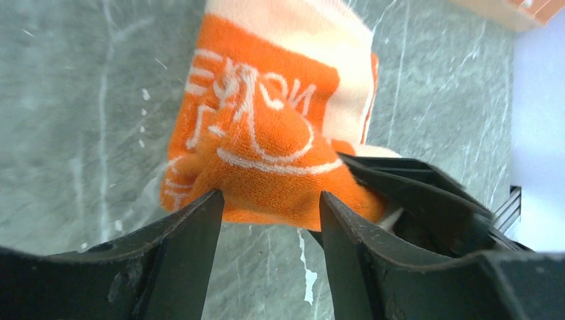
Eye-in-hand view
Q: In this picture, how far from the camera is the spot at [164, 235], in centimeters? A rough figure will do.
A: 9 cm
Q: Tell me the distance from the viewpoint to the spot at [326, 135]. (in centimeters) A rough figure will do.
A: 25 cm
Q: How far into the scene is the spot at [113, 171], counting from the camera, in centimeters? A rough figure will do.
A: 17 cm
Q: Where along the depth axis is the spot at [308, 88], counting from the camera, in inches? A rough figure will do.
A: 9 in
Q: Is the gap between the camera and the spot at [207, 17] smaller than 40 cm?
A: yes
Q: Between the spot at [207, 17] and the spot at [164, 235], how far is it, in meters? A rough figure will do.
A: 0.13 m
